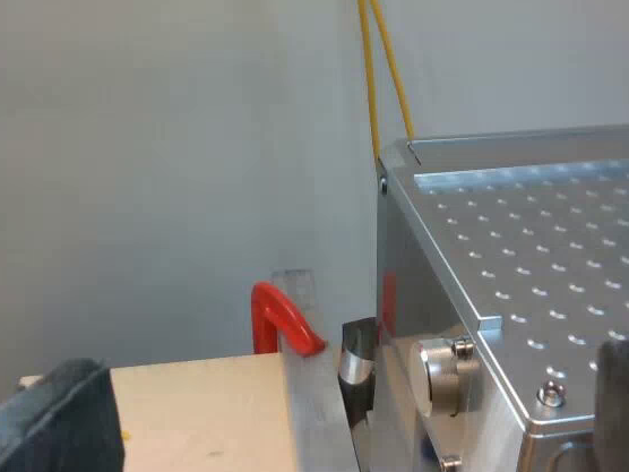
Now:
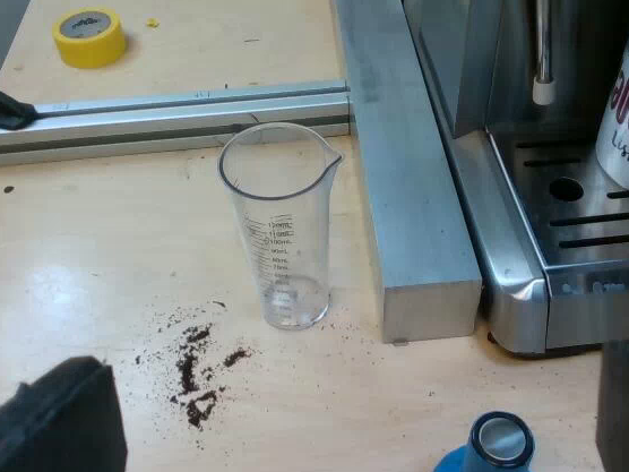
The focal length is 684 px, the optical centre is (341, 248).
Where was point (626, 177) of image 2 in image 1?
out of view
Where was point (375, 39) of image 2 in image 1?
out of view
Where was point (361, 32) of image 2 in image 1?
[316, 471]
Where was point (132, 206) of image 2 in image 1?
out of view
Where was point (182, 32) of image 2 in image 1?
[153, 443]
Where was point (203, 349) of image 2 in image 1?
out of view
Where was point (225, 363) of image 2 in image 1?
out of view
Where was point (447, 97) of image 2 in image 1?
out of view
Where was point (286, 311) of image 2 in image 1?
out of view
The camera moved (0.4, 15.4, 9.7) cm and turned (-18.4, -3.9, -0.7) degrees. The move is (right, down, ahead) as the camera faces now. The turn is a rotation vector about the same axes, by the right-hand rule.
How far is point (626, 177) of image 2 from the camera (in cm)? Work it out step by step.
In image 1: out of view, so can't triangulate
Depth ~ 37.5 cm
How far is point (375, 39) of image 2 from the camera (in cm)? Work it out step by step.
In image 1: out of view, so can't triangulate
Depth ~ 49.8 cm
